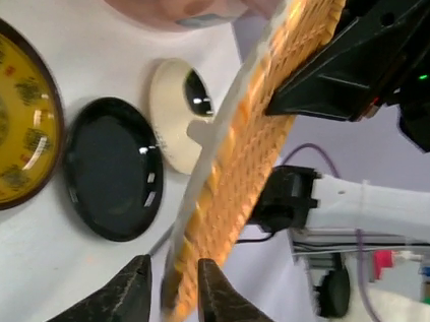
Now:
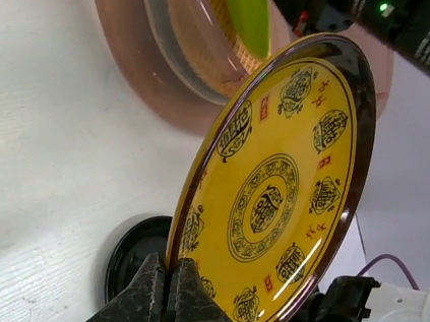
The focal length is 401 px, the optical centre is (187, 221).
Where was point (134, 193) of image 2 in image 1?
[84, 81]
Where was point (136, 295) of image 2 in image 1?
on the gripper
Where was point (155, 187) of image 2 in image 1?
[103, 76]
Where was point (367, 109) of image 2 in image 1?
moved
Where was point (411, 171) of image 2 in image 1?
hidden
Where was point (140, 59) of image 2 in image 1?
out of view
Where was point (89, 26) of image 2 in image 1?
out of view
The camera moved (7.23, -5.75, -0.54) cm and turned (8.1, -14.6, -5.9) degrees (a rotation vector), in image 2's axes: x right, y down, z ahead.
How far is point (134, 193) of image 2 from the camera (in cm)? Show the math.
In image 1: (84, 81)
Lens distortion: small
Without the rotation = (84, 81) rotated by (-8.1, 14.6, 5.9) degrees = (201, 141)
Disparity in x = 201 - 134 = 67 px
Pixels from centre = 201 - 187 = 14 px
Depth = (focal length * move right - pixels from centre * move ahead) / disparity = (401 * 7.23 - 14 * (-0.54)) / 67 = (2899.23 - (-7.56)) / 67 = 2906.79 / 67 = 43.4 cm
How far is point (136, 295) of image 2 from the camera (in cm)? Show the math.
In image 1: it moves with the camera, so can't triangulate
Depth: about 10.3 cm
